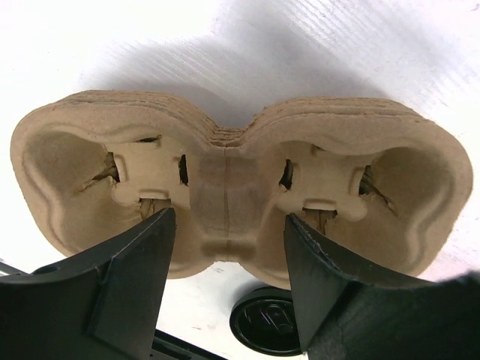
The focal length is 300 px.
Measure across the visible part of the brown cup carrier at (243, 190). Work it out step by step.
Actual size ≈ 21.2 cm
Edges: (19, 184), (467, 197)
Size in the image = √((467 − 19)² + (197 − 184)²) = 448 px
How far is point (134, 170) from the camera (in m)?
0.188
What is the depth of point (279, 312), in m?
0.282
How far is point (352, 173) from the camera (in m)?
0.176
